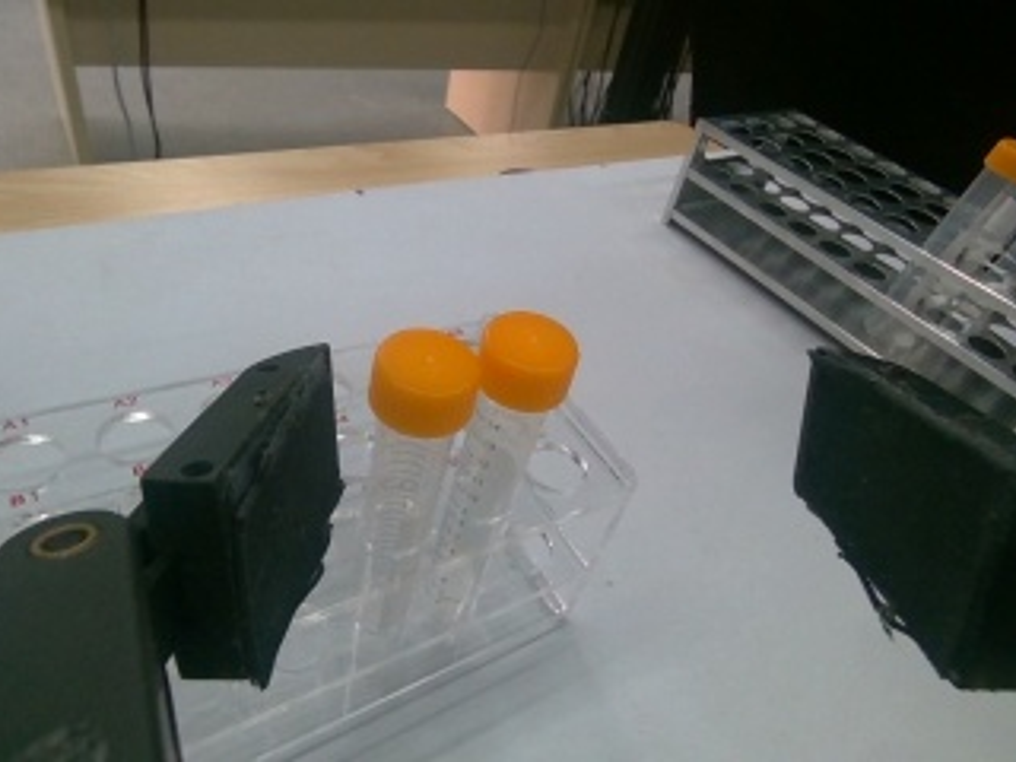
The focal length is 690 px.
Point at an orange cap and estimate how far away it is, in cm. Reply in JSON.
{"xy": [427, 366], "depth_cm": 13.1}
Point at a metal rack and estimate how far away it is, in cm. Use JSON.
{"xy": [776, 195], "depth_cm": 42.2}
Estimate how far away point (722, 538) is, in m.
0.274
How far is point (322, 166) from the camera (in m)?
0.480
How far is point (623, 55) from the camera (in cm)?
149.2
